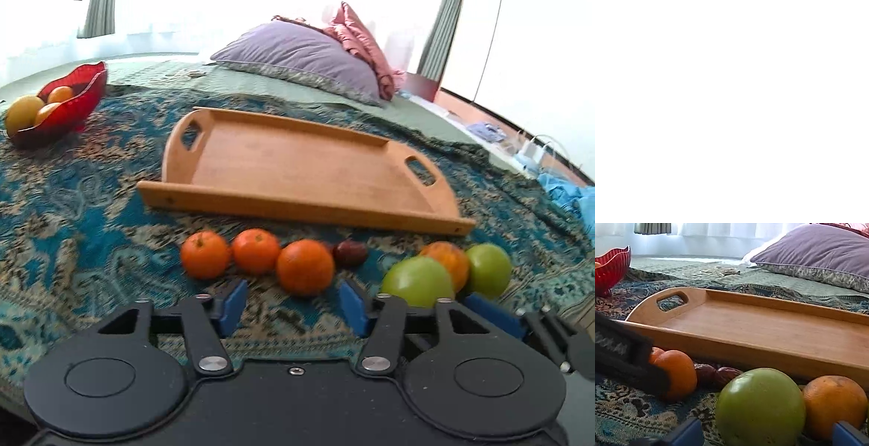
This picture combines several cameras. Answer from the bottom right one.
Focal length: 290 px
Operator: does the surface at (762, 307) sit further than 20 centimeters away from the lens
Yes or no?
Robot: Yes.
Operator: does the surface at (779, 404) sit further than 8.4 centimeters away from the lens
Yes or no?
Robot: Yes.
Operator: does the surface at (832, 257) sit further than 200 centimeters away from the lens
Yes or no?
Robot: No.
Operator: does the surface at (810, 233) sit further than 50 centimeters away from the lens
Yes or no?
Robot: Yes.
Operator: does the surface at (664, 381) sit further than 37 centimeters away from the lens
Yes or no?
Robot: No.
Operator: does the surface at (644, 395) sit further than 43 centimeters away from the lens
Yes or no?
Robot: No.
